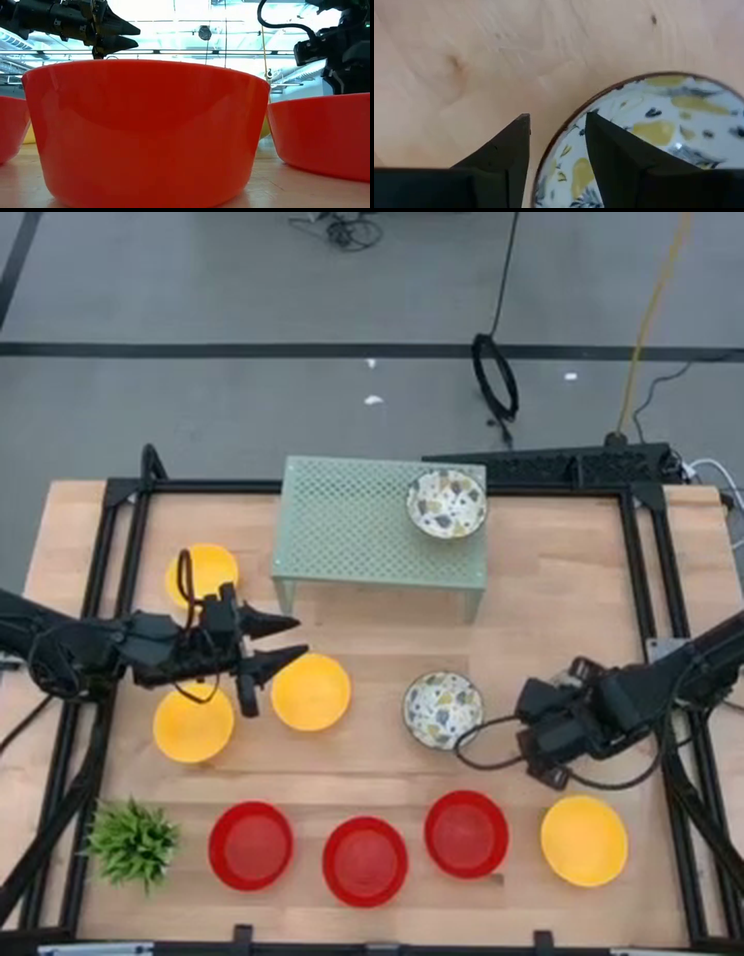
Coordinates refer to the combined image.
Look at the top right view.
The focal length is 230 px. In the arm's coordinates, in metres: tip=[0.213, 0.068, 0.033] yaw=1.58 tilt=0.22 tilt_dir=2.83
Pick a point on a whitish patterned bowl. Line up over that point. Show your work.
Whitish patterned bowl: pixel (659, 138)
Spot straight below the gripper: (544, 99)
Offset right in the image ≈ 0.074 m
Offset up in the image ≈ -0.024 m
Image right, in the arm's axes = (cos(yaw), sin(yaw)) = (cos(1.58), sin(1.58)) = (-0.009, 1.000)
Image up, in the arm's axes = (-sin(yaw), cos(yaw)) = (-1.000, -0.009)
Move = offset right * image right + offset up * image up = 0.074 * (-0.009, 1.000) + (-0.024) * (-1.000, -0.009) = (0.023, 0.074) m
Goal = tip + move = (0.213, 0.068) + (0.023, 0.074) = (0.236, 0.142) m
Distance to move = sqrt(0.023^2 + 0.074^2) = 0.077 m
Already lined up (within 0.02 m)? 0.077 >= 0.02, so no
